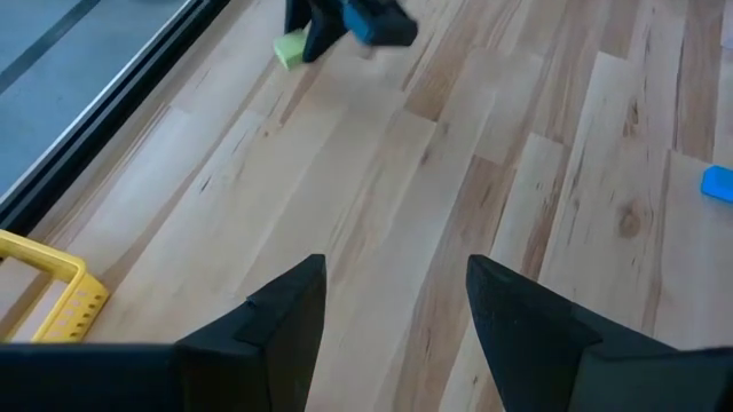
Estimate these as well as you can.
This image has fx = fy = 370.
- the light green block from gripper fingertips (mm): 328
